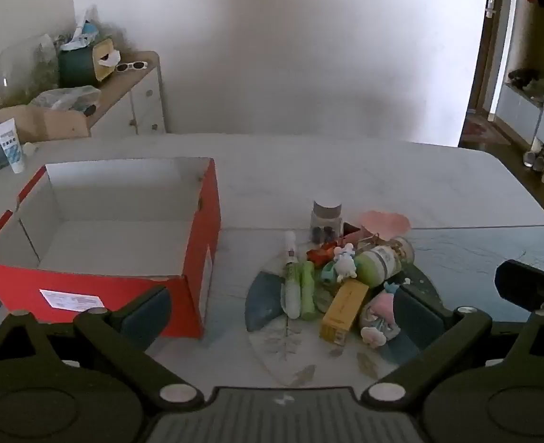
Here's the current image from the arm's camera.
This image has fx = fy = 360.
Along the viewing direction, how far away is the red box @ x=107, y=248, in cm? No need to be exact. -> 48 centimeters
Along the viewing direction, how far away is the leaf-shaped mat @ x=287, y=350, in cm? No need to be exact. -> 36 centimeters
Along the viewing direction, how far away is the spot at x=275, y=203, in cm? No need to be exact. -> 57 centimeters
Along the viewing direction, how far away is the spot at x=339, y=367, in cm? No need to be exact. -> 35 centimeters
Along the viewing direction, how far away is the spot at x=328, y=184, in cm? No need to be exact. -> 61 centimeters
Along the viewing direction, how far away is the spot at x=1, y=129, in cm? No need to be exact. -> 58 centimeters
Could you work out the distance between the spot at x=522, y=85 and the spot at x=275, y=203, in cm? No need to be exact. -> 290 centimeters
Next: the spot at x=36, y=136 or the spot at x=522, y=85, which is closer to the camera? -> The spot at x=36, y=136
